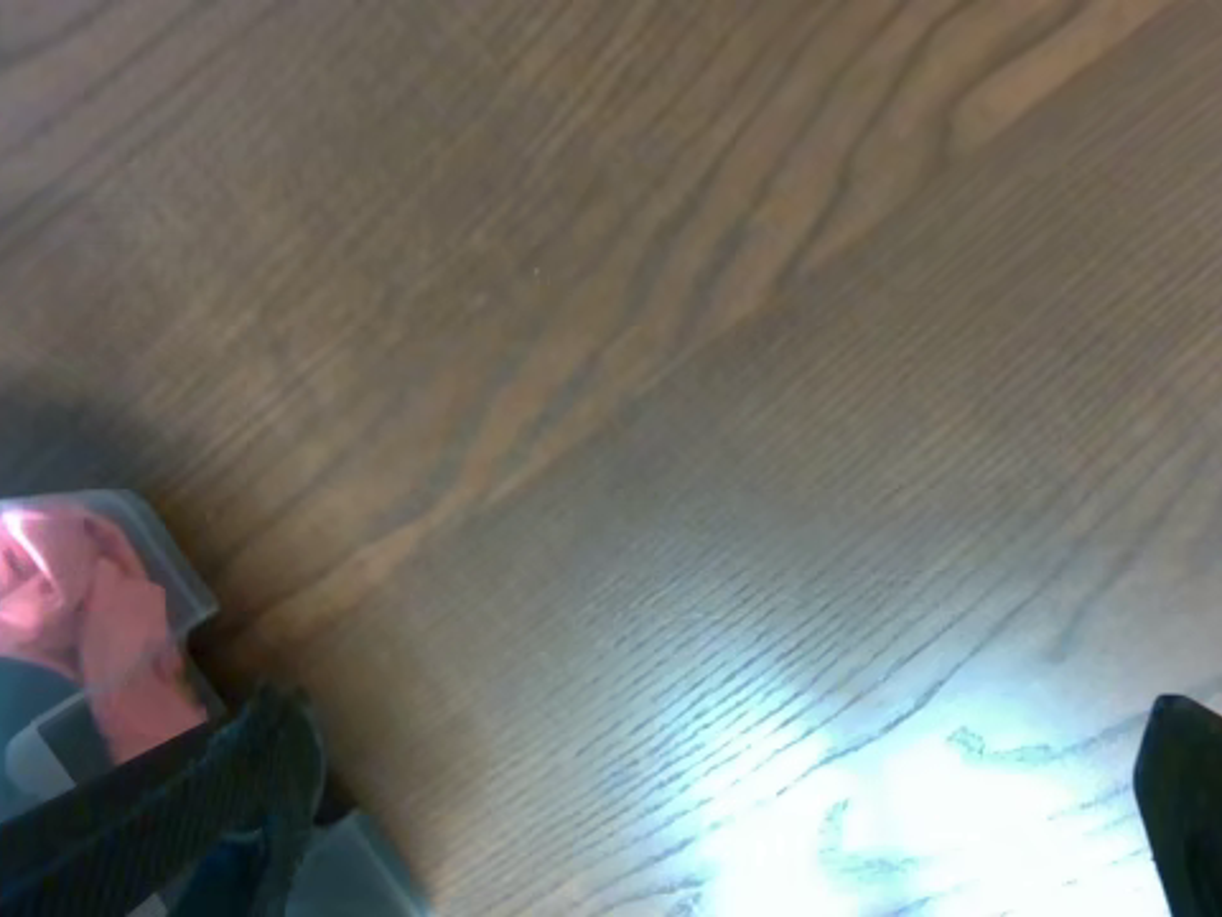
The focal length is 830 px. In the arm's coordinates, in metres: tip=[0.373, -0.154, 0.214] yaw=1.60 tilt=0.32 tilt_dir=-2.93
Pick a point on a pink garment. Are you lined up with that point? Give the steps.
Pink garment: at (42, 564)
Where the gripper would land: (767, 480)
Gap right in the picture ≈ -0.251 m
Gap up in the picture ≈ -0.026 m
Picture right, in the arm's axes = (cos(yaw), sin(yaw)) = (cos(1.60), sin(1.60)) = (-0.029, 1.000)
Picture up, in the arm's axes = (-sin(yaw), cos(yaw)) = (-1.000, -0.029)
Move = gap right × picture right + gap up × picture up = -0.251 × (-0.029, 1.000) + (-0.026) × (-1.000, -0.029) = (0.033, -0.250) m
Target = tip + move = (0.373, -0.154) + (0.033, -0.250) = (0.406, -0.404) m
Length of the move = √(0.033² + (-0.250)²) = 0.252 m
Lined up (within 0.02 m)? 0.252 ≥ 0.02, so no
